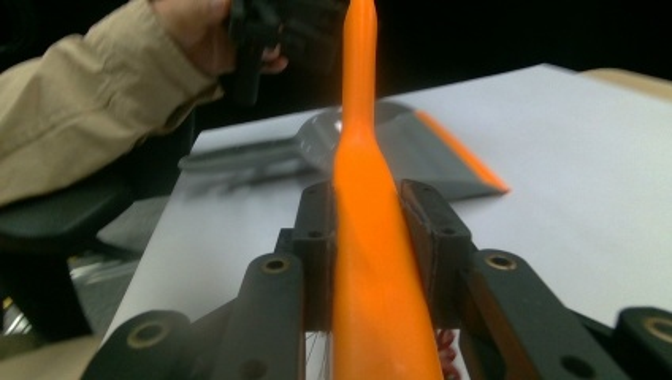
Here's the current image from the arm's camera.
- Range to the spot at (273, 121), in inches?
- 18.1in
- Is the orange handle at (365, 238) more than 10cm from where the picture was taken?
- no
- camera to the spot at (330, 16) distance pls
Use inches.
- 11.6in
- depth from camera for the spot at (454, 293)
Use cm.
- 7.5cm
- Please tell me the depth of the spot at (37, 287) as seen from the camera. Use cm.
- 36.5cm
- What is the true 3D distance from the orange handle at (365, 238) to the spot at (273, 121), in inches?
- 15.8in
